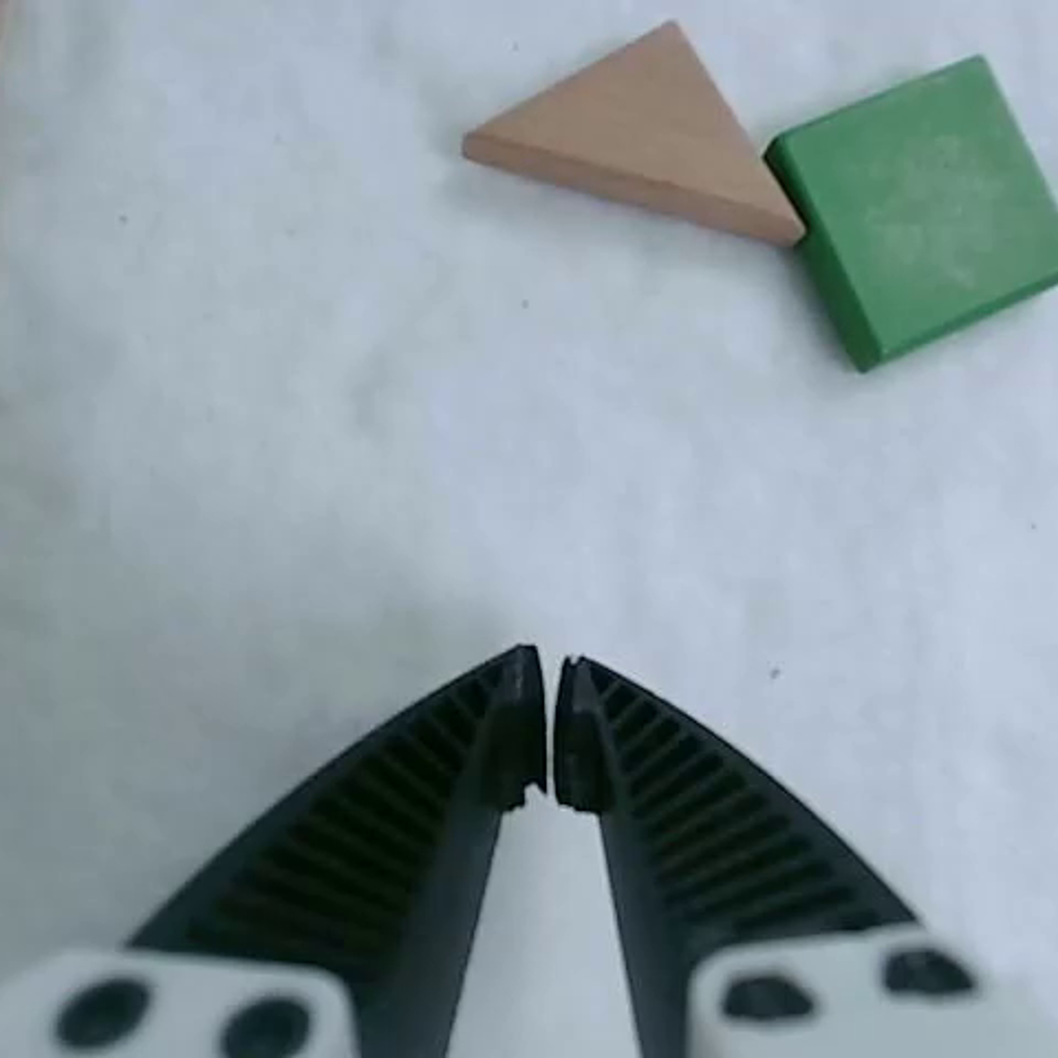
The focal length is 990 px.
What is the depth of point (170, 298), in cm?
13.2
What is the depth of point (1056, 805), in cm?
14.5
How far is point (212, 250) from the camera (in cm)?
13.3
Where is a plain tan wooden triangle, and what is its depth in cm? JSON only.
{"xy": [642, 131], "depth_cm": 13.5}
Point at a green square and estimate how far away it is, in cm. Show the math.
Location: (915, 186)
Endpoints: (806, 260), (1032, 157)
Apparent span = √((1032 - 806)² + (260 - 157)²) = 248 px
True span ≈ 3.5 cm
Distance from the camera = focal length · true span / apparent span = 990 · 3.5 / 248 = 14.0 cm
